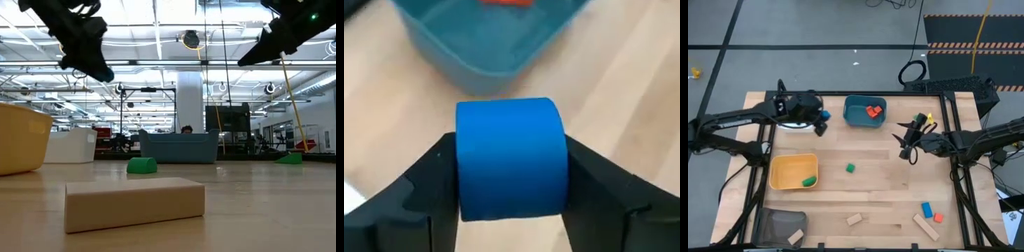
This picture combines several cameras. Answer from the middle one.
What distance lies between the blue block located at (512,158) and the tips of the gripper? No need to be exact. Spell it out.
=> Three centimetres.
